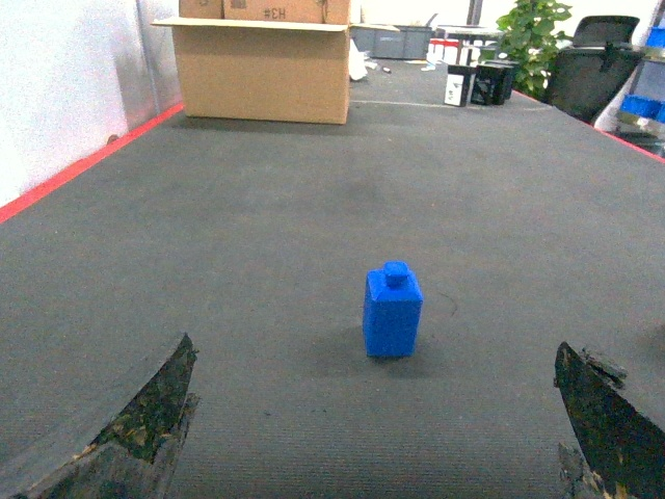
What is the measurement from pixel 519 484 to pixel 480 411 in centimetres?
6.1

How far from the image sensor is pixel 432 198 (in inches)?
29.54

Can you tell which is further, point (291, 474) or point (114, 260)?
point (114, 260)

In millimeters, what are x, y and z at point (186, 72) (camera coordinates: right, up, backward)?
(-415, 499, -1110)

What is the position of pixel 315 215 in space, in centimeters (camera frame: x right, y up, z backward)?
(-4.4, 7.0, -66.4)

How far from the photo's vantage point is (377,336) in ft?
1.270

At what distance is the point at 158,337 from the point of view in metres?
0.415

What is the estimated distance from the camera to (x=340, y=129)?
113.5 cm

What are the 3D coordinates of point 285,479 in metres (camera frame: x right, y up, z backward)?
(-0.042, -0.161, -0.306)

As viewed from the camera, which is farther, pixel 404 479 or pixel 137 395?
pixel 404 479

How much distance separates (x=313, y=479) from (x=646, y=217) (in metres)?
0.718

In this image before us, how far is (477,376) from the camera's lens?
1.267 ft

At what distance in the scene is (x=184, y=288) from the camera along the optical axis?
48.6 centimetres

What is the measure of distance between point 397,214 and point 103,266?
1.396ft

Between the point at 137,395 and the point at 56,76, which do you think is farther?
the point at 56,76

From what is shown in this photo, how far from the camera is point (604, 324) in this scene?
1.498 ft

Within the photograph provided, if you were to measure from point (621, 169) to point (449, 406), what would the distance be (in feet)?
2.808

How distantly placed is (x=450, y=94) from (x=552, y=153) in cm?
57.9

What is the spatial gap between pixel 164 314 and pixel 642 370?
18.93 inches

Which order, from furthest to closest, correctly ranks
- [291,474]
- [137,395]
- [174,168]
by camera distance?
[174,168]
[291,474]
[137,395]

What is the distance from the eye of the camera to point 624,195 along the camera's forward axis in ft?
2.637

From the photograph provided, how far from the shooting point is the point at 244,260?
0.543 metres

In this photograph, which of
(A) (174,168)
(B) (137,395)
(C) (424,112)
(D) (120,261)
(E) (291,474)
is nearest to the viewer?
(B) (137,395)
